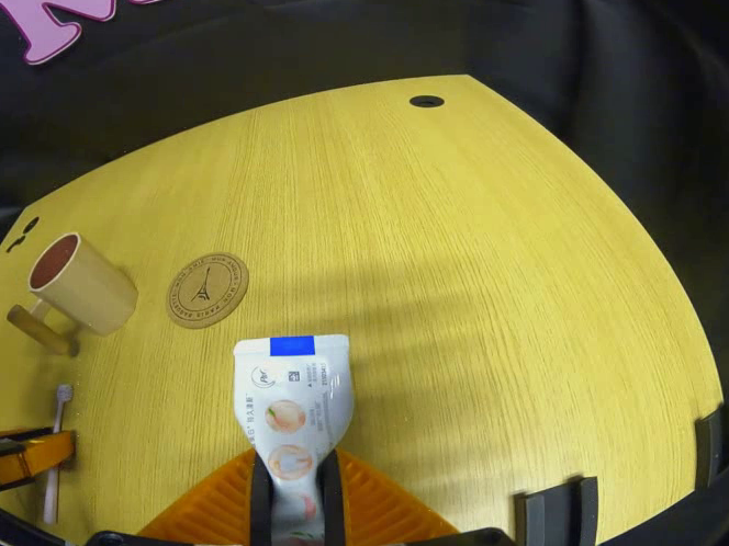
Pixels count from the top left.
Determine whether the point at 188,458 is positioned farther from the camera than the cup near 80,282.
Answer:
no
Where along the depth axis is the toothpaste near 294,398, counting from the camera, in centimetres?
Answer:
It's roughly 11.8 centimetres from the lens.
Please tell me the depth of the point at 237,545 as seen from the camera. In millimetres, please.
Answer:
61 millimetres.
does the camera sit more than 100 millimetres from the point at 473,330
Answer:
yes
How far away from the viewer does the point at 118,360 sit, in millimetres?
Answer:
It's roughly 261 millimetres from the lens.
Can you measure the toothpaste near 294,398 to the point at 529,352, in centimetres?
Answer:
My estimate is 17.1 centimetres.
